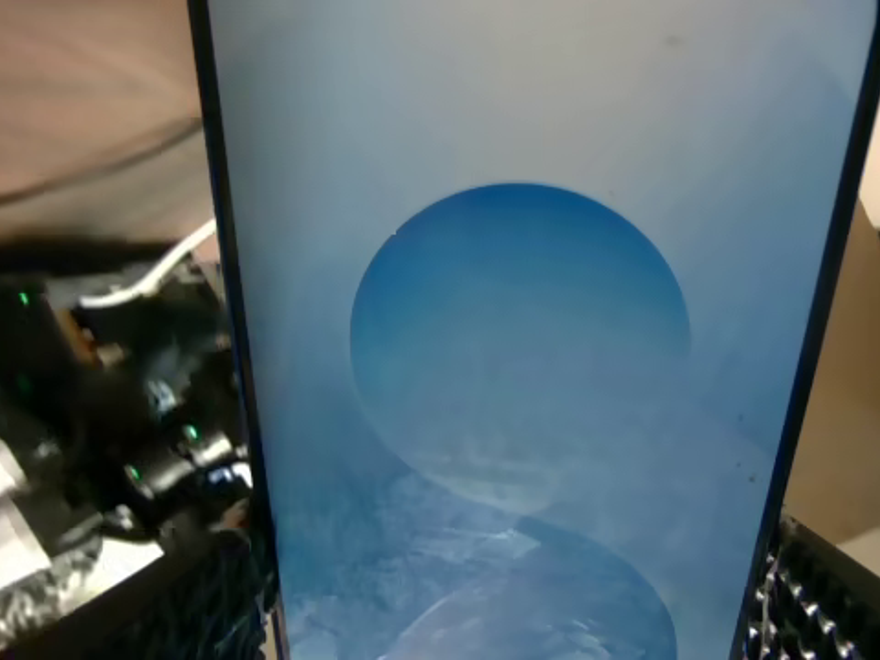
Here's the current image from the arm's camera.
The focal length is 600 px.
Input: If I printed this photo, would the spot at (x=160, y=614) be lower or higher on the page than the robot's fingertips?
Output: The spot at (x=160, y=614) is lower in the photo.
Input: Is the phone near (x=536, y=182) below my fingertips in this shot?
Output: No.
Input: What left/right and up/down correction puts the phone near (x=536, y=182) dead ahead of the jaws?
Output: Just 0.3 cm right and 5.6 cm up.
